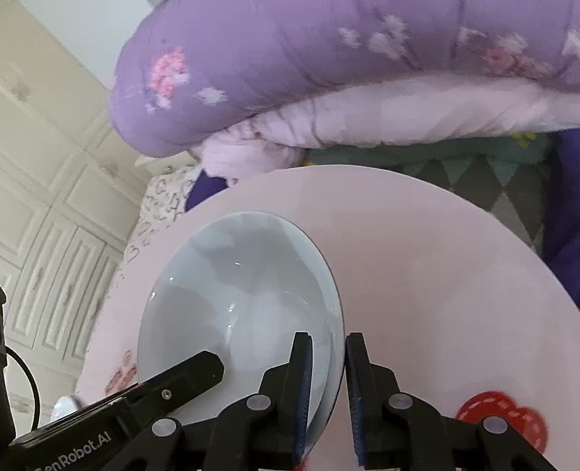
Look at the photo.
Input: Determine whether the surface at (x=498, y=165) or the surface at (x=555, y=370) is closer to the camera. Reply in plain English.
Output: The surface at (x=555, y=370) sits closer.
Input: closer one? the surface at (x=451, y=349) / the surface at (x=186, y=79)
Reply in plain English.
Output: Pretty sure it's the surface at (x=451, y=349).
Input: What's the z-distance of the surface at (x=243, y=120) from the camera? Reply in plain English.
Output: Approximately 55.1 centimetres.
